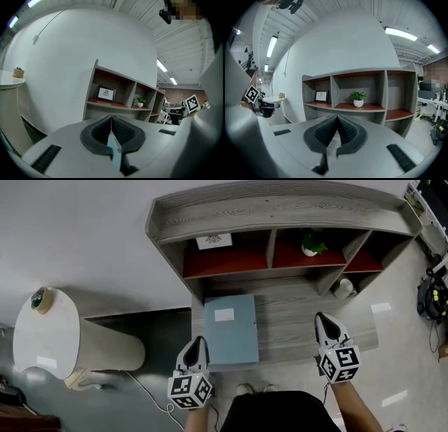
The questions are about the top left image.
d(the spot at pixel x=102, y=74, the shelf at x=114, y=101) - 25.9 cm.
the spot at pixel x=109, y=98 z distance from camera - 44.3 cm.
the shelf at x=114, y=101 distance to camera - 48.3 cm.
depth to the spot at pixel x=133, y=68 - 55.6 cm.
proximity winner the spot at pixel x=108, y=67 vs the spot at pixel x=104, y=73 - The spot at pixel x=104, y=73.
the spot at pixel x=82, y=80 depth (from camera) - 41.8 cm.
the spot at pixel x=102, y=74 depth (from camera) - 43.1 cm.
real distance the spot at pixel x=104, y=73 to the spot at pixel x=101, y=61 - 15.7 cm.
